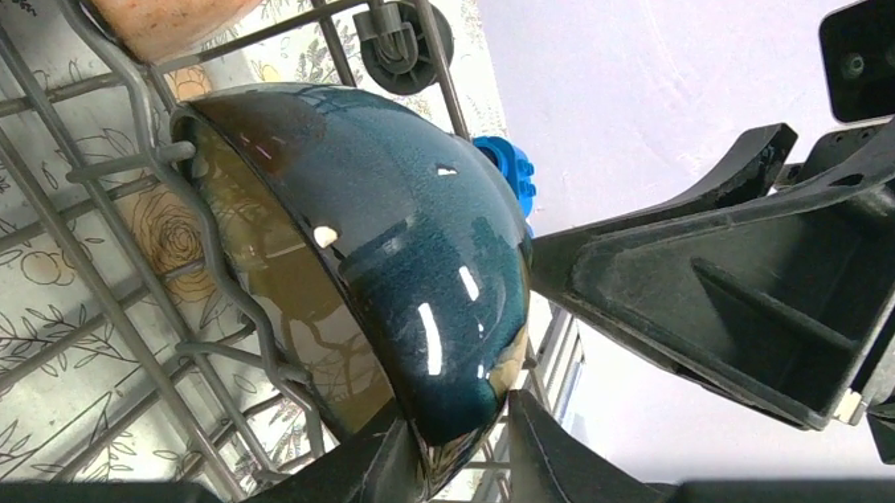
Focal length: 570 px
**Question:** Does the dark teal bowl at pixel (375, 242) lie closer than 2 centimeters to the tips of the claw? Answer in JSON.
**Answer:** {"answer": false}

